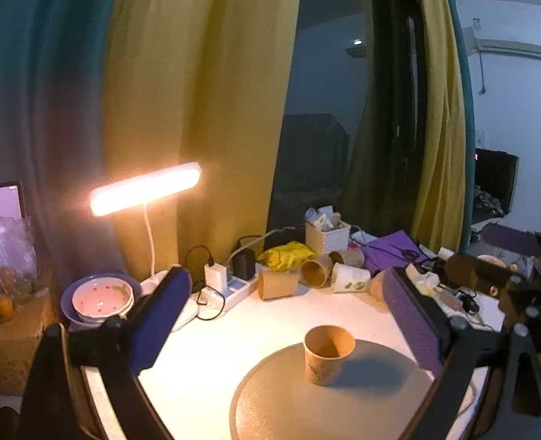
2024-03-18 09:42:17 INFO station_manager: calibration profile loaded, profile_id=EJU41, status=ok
**Of the spot at pixel [310, 150] and the spot at pixel [218, 141], which one is farther from the camera?**
the spot at pixel [310, 150]

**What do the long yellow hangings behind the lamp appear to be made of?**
Fabric

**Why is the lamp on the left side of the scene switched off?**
The lamp is not switched off; it is glowing brightly.

**depth from camera for the white table at pixel [204, 365]**
roughly 35.1 centimetres

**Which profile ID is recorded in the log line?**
The recorded profile ID is EJU41.

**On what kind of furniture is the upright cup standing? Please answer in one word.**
Table

